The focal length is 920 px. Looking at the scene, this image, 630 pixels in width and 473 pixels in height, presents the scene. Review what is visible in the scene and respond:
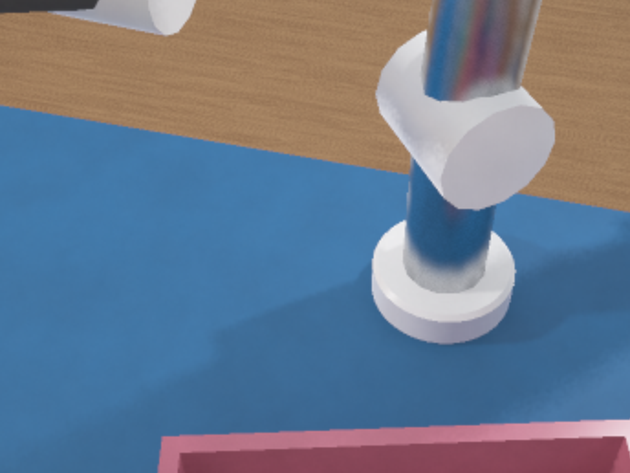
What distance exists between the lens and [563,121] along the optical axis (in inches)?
89.05

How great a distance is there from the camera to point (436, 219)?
0.646m

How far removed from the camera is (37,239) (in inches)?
31.30

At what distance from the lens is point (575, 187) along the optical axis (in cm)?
210.0

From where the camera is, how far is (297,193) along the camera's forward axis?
828 millimetres

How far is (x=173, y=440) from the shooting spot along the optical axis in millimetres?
576
